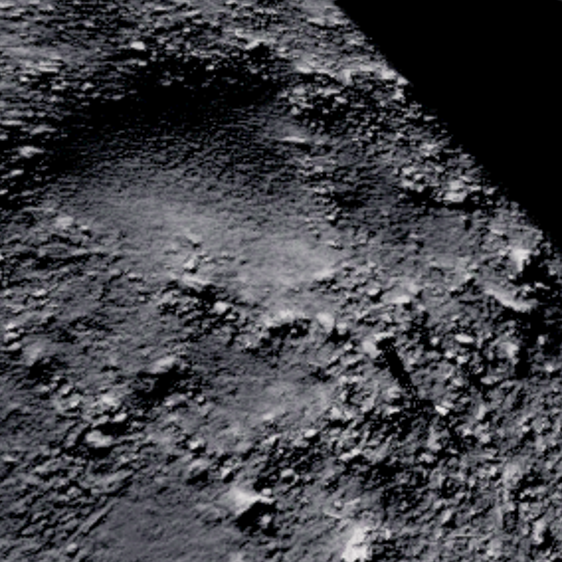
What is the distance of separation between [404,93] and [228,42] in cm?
87

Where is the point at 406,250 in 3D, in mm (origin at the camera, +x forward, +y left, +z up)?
(2245, -447, 122)

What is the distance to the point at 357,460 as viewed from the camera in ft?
5.70

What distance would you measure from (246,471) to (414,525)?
44 centimetres

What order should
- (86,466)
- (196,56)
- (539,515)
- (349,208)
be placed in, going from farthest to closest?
(196,56), (349,208), (539,515), (86,466)

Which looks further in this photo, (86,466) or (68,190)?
(68,190)

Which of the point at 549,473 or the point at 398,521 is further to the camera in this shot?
the point at 549,473

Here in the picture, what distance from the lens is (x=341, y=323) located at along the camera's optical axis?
1.96 metres

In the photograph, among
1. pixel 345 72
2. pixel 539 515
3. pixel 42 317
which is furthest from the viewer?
pixel 345 72

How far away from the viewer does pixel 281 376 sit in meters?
1.79

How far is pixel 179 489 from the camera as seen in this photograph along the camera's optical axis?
1549mm

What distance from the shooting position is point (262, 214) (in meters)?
2.10

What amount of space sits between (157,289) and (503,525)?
1.10 metres

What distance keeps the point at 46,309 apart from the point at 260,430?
611mm

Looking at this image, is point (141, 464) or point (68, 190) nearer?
point (141, 464)

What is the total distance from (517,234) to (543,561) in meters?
1.20

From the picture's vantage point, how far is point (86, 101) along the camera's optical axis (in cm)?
211

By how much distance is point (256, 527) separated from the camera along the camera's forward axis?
1.56 m

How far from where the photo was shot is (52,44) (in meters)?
2.21

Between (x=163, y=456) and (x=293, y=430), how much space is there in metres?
0.33

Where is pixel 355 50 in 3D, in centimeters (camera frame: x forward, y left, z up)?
(294, -36, 114)

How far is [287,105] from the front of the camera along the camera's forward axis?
2.49 m

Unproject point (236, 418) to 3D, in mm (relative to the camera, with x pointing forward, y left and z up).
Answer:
(1685, 105, -318)
